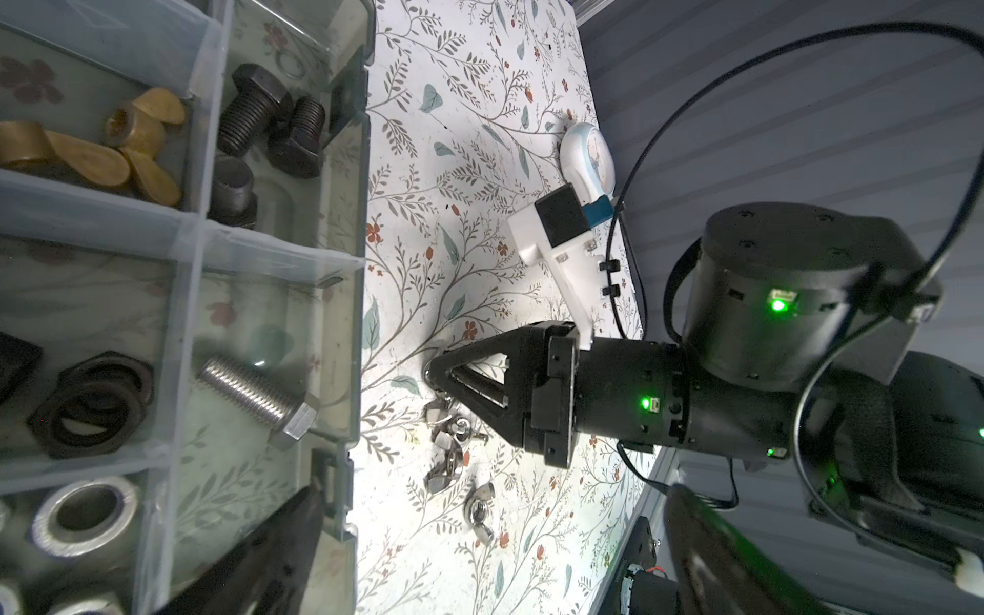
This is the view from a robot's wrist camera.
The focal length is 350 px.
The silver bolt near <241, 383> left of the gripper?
yes

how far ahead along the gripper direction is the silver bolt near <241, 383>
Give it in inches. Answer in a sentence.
In the pointing direction, the distance still to close between the jaws and the silver bolt near <241, 383> is 2.5 inches.

